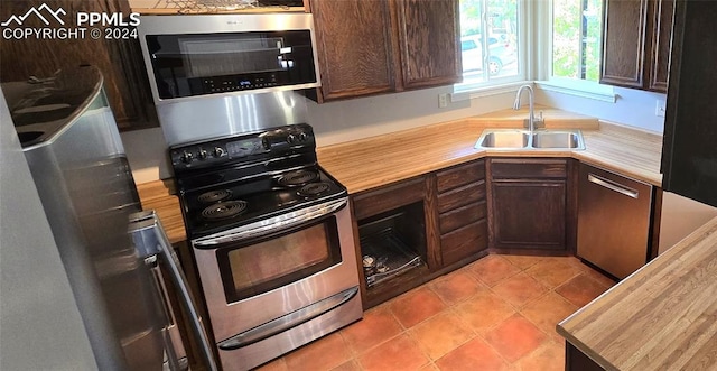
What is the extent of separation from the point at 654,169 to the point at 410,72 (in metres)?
1.49

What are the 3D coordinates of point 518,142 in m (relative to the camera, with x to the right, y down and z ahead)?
(1.23, -0.33, 3.36)

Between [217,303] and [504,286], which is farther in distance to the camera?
[504,286]

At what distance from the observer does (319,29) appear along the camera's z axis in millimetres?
2469

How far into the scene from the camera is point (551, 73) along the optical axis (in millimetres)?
3643

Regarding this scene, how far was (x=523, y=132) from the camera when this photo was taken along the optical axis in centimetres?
330

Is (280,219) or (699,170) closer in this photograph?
(699,170)

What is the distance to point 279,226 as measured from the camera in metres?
2.21

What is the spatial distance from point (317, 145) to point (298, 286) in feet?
3.43

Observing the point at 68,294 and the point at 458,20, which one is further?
the point at 458,20

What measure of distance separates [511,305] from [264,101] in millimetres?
1965

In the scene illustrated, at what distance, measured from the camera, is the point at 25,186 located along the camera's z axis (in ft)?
1.45

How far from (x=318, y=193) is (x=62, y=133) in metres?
1.78

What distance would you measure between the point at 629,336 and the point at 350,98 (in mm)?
1941

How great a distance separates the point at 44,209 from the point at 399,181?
7.26 ft

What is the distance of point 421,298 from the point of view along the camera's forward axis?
2838mm

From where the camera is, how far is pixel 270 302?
2316mm

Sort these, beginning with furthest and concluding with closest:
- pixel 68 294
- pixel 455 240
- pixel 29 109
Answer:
pixel 455 240
pixel 29 109
pixel 68 294

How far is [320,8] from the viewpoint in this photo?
2.44 metres

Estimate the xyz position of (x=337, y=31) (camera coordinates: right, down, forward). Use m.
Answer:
(-0.12, -0.88, 2.52)

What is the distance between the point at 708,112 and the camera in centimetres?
52

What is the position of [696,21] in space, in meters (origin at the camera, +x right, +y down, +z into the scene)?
(0.39, -0.19, 0.51)

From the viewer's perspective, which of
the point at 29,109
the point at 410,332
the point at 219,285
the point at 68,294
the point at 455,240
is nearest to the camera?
the point at 68,294
